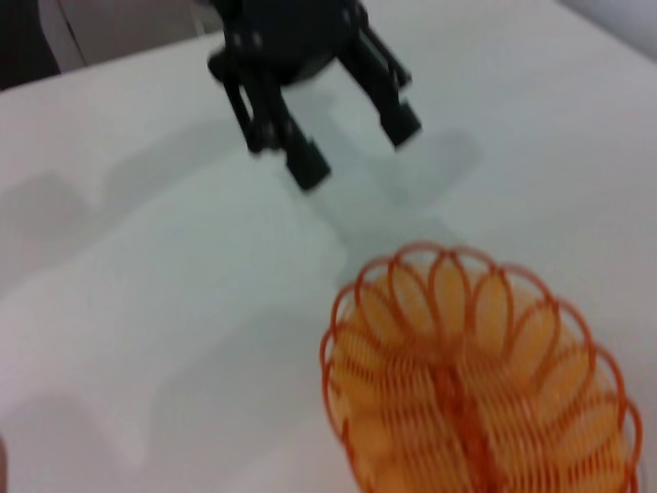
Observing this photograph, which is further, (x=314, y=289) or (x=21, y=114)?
(x=21, y=114)

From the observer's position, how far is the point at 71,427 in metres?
0.371

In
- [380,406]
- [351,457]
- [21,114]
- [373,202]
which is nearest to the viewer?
[351,457]

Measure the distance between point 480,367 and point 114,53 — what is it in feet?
6.658

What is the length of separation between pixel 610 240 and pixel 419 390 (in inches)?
7.96

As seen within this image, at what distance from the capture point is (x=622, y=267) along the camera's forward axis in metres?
0.429

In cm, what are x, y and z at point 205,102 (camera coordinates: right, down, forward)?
(-12.9, -14.6, 62.1)

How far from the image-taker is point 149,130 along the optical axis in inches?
23.29

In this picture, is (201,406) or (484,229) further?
(484,229)

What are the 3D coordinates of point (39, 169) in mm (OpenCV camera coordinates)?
(-264, -70, 560)

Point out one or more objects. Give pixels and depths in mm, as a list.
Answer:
- basket [478, 380]: 343 mm

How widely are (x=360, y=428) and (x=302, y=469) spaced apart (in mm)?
53

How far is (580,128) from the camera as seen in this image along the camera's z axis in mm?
543

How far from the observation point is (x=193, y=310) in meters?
0.429

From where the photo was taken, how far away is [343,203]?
19.57 inches

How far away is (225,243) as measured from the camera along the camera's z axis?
47.5cm

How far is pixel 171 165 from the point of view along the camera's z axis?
1.804 ft

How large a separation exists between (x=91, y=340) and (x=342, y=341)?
0.186 meters
